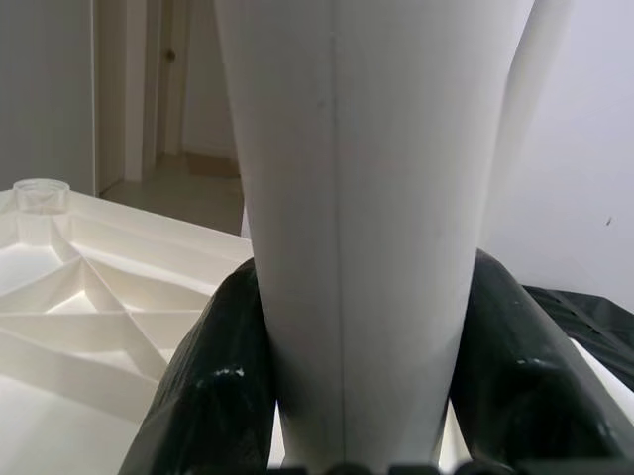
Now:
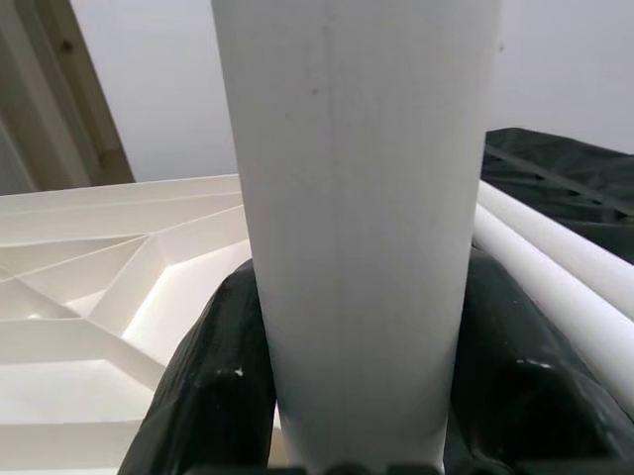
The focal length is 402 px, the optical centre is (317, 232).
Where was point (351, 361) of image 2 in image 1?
moved
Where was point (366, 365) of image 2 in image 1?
moved
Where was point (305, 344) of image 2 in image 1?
moved
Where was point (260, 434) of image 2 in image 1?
on the gripper
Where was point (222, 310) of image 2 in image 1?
on the gripper
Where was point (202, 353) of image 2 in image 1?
on the gripper
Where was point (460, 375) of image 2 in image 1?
on the gripper
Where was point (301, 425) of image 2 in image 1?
on the gripper
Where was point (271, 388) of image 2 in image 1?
on the gripper
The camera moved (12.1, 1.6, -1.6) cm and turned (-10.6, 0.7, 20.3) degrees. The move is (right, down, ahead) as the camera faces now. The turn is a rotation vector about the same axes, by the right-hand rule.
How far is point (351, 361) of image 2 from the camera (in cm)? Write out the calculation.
Same point in image 1: it moved, so can't triangulate
Estimated depth ≈ 6.0 cm
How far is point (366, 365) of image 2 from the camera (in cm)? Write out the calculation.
Same point in image 1: it moved, so can't triangulate
Estimated depth ≈ 6.0 cm
